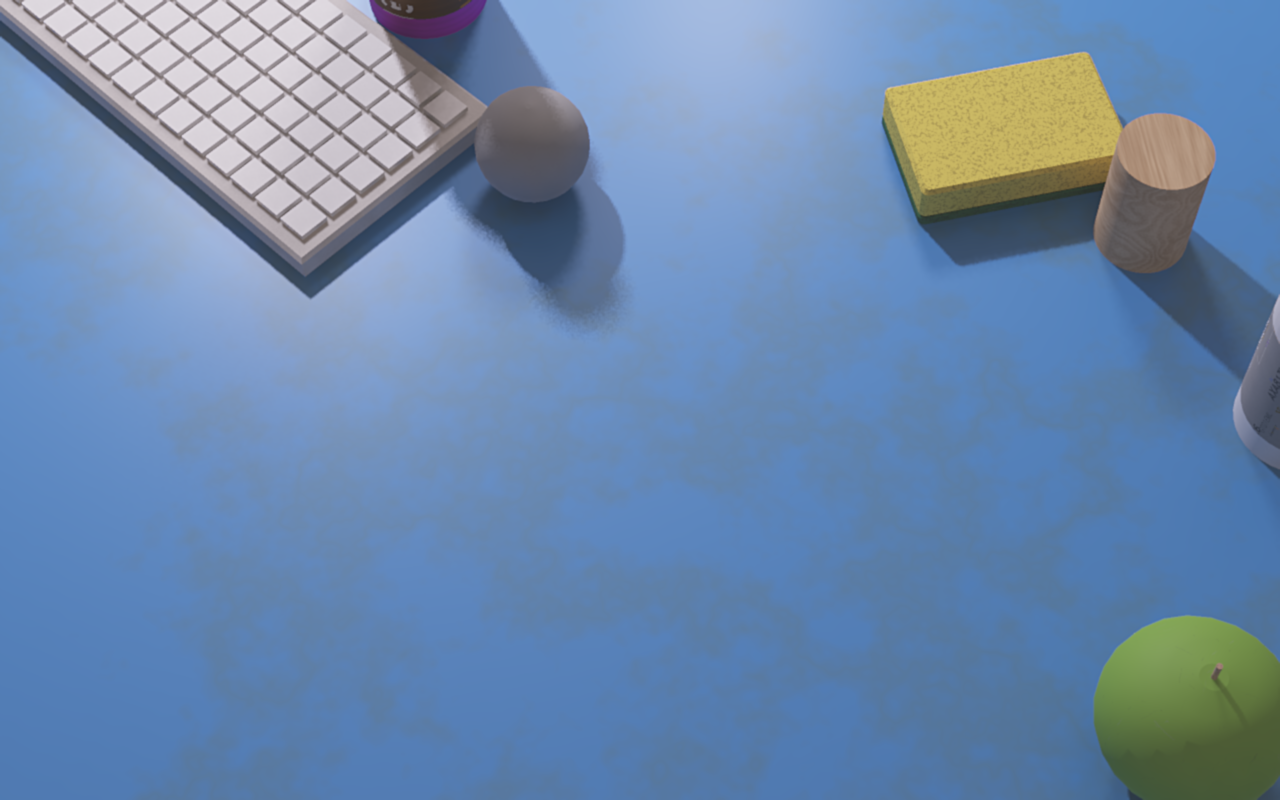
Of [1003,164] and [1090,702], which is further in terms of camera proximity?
[1003,164]

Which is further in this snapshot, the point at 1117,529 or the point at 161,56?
the point at 161,56

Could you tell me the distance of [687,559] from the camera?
90.5cm

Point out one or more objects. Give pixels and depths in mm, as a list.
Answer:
- cylinder [1153,192]: 931 mm
- ball [532,144]: 969 mm

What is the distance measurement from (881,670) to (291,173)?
38.2 cm

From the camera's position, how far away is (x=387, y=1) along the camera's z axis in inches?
41.59

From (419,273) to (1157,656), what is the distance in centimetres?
40.1

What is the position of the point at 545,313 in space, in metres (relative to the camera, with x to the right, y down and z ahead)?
(-0.046, -0.042, 0.978)

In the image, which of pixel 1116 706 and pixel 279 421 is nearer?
pixel 1116 706

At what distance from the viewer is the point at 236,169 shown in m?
1.011

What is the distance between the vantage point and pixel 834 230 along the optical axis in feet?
3.281

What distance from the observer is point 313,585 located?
90.3cm

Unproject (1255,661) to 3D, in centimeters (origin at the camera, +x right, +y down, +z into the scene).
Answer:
(24.2, 10.3, 79.7)

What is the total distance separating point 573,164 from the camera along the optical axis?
0.982m

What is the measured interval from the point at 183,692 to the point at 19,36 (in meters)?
0.402

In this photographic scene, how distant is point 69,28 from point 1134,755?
2.133 feet

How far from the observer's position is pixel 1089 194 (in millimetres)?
1008

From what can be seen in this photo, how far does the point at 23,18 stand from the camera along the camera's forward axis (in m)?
1.069
